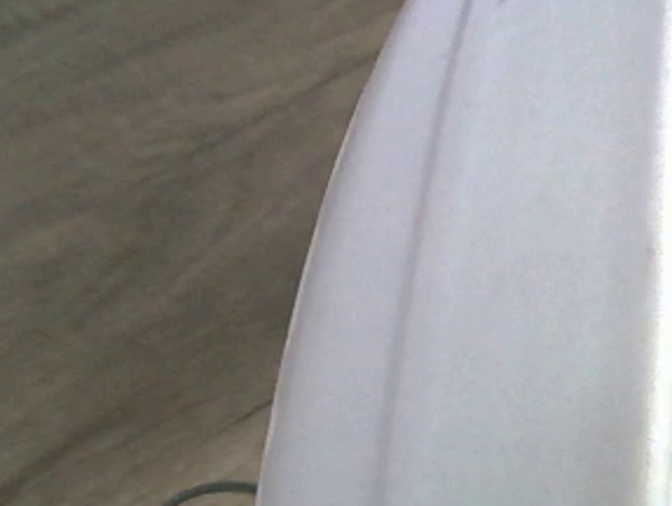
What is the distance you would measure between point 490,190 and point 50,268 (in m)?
0.266

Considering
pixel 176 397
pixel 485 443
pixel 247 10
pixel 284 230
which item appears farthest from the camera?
pixel 247 10

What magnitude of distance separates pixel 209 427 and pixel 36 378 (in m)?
0.058

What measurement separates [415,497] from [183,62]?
30.3cm

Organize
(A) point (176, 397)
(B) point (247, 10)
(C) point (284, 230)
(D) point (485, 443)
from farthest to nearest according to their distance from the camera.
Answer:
(B) point (247, 10) → (C) point (284, 230) → (A) point (176, 397) → (D) point (485, 443)

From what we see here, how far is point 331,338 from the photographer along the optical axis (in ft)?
0.224

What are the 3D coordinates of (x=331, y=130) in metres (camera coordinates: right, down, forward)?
(-0.001, -0.047, 0.351)

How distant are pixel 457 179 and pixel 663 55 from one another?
0.018m

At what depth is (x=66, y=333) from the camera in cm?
30.5

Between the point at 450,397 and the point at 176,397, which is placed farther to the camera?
the point at 176,397

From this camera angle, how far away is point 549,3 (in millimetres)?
72

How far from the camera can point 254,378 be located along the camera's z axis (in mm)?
316

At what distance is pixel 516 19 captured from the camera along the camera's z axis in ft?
0.237

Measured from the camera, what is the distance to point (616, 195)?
0.208 ft

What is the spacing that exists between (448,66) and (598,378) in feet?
0.092

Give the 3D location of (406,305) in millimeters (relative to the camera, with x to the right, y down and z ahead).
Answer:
(5, 4, 66)

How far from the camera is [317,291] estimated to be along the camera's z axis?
7.1 cm

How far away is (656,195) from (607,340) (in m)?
0.011

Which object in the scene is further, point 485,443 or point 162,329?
point 162,329

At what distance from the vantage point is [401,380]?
6.3cm

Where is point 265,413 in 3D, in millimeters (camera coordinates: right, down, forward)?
(-24, 54, 313)

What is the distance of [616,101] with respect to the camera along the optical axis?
6.7cm

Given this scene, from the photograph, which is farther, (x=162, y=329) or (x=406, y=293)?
(x=162, y=329)
